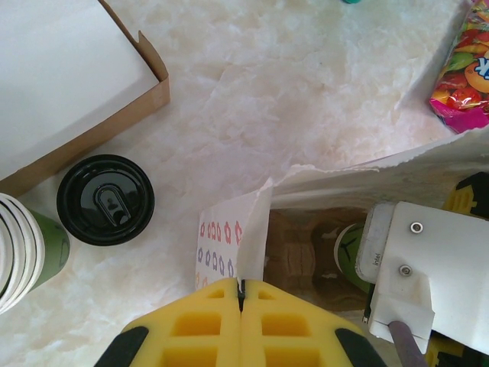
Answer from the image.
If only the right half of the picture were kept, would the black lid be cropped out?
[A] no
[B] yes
[B]

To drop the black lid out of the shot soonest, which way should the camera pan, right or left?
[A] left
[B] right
[B]

